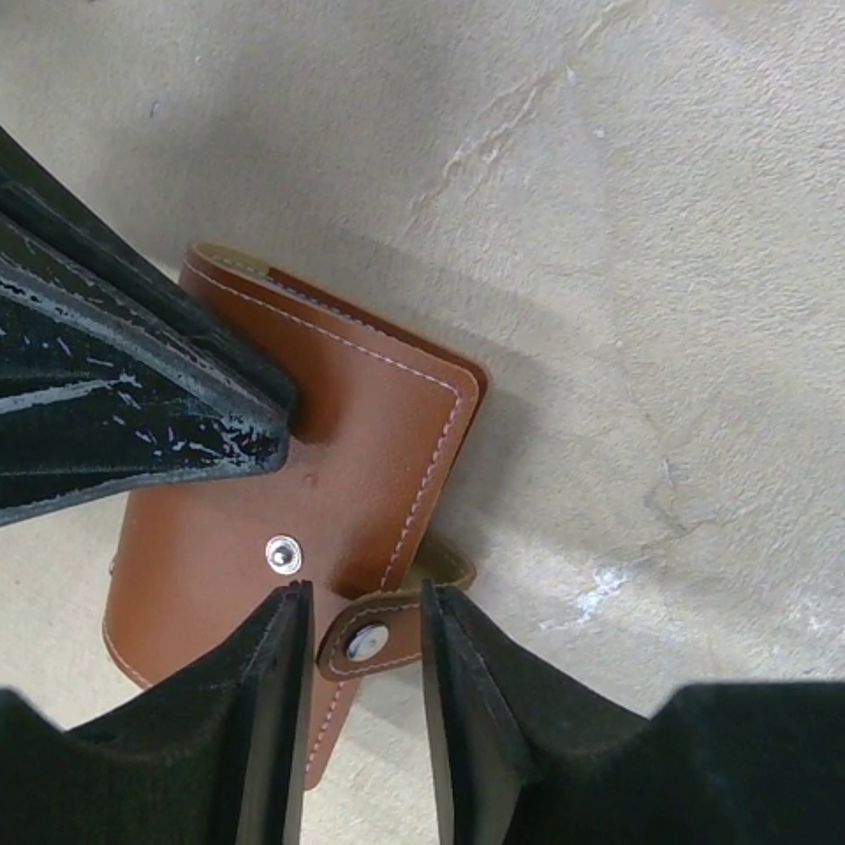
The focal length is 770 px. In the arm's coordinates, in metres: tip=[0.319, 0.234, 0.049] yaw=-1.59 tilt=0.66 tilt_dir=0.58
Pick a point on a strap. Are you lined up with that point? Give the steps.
Strap: at (372, 641)
Spot straight below the gripper: (390, 547)
Gap right in the picture ≈ -0.001 m
Gap up in the picture ≈ -0.018 m
Picture right, in the arm's axes = (cos(yaw), sin(yaw)) = (cos(-1.59), sin(-1.59)) = (-0.019, -1.000)
Picture up, in the arm's axes = (-sin(yaw), cos(yaw)) = (1.000, -0.019)
Move = gap right × picture right + gap up × picture up = -0.001 × (-0.019, -1.000) + (-0.018) × (1.000, -0.019) = (-0.018, 0.001) m
Target = tip + move = (0.319, 0.234) + (-0.018, 0.001) = (0.301, 0.235) m
Distance to move = √((-0.018)² + 0.001²) = 0.018 m
Lined up (within 0.02 m)? 0.018 < 0.02, so yes
